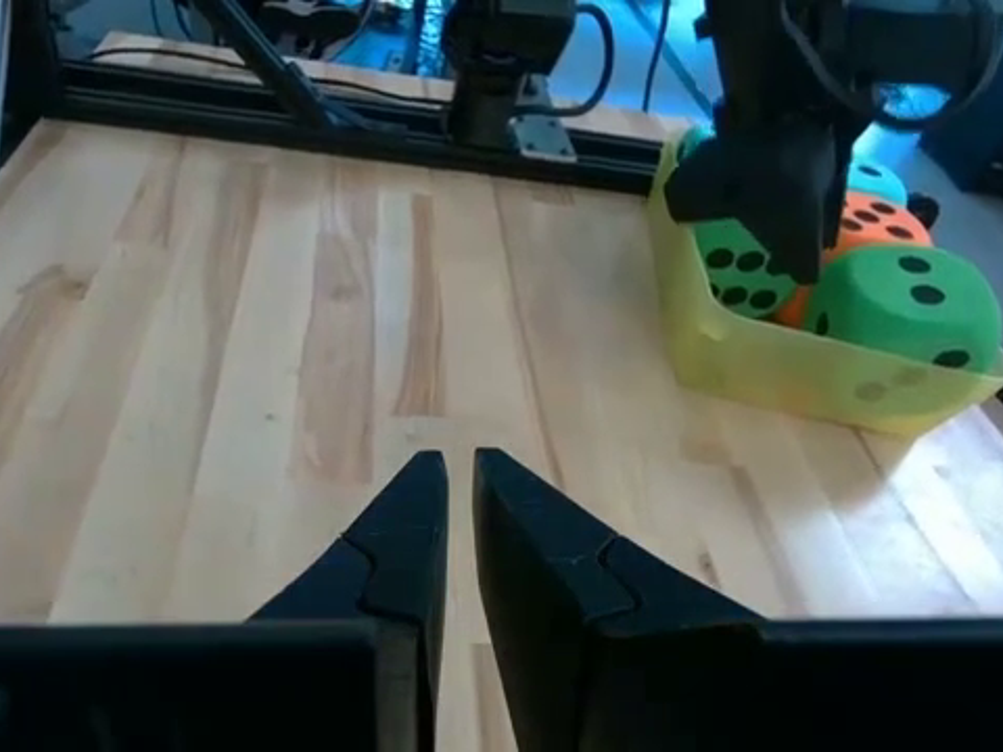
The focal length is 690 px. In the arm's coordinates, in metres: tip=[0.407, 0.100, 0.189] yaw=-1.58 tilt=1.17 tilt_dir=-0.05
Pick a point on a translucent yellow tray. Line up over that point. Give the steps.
Translucent yellow tray: at (761, 364)
Going straight down, the gripper lands: below the image
Offset right in the image ≈ 0.221 m
Offset up in the image ≈ 0.235 m
Image right, in the arm's axes = (cos(yaw), sin(yaw)) = (cos(-1.58), sin(-1.58)) = (-0.009, -1.000)
Image up, in the arm's axes = (-sin(yaw), cos(yaw)) = (1.000, -0.009)
Move = offset right · image right + offset up · image up = 0.221 · (-0.009, -1.000) + 0.235 · (1.000, -0.009) = (0.233, -0.223) m
Goal = tip + move = (0.407, 0.100) + (0.233, -0.223) = (0.640, -0.123) m
Distance to move = √(0.233² + (-0.223)²) = 0.323 m
Lined up before moving (within 0.02 m)? 0.323 ≥ 0.02, so no
